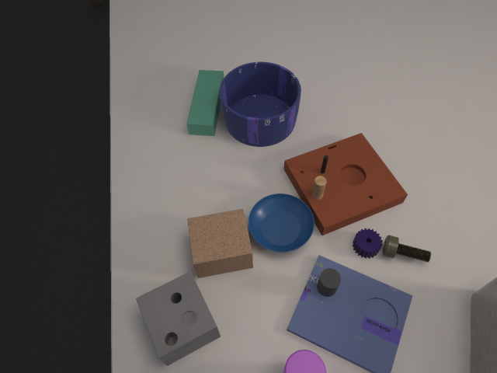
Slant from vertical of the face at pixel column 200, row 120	88°
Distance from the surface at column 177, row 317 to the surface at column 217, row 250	0.096 m
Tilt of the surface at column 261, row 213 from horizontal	39°
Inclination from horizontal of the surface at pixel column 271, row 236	0°
